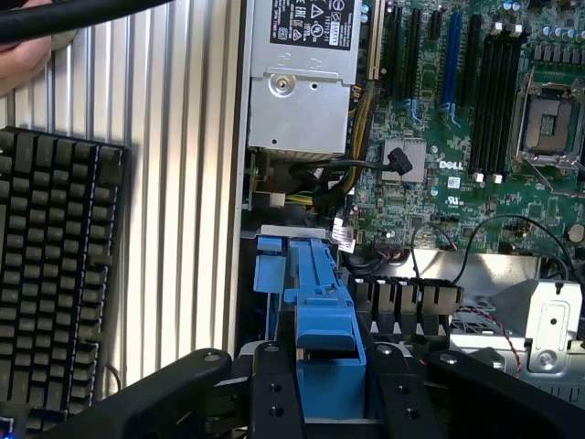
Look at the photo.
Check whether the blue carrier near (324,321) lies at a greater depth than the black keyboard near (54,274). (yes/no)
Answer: no
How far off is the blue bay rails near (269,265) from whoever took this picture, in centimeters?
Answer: about 24.9 cm
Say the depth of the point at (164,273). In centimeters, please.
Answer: about 40.6 cm
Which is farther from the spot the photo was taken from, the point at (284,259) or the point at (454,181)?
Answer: the point at (454,181)
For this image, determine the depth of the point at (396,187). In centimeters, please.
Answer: about 38.6 cm
